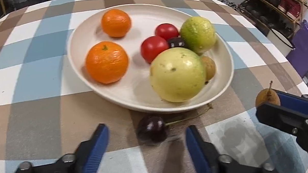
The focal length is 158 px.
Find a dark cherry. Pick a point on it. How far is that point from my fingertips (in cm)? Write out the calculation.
Where the fingertips would meet: pixel (146, 127), depth ≈ 13.1 cm
Dark cherry: pixel (152, 127), depth ≈ 13.6 cm
Ahead = object depth - fingertip depth = 13.6 - 13.1 = 0.5 cm
Right of the fingertips ≈ 0.5 cm
Down from the fingertips ≈ 0.2 cm
Distance = √(ahead² + right² + down²) = √(0.5² + 0.5² + 0.2²) = 0.7 cm
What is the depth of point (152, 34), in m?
0.263
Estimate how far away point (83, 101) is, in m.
0.174
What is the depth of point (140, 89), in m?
0.189
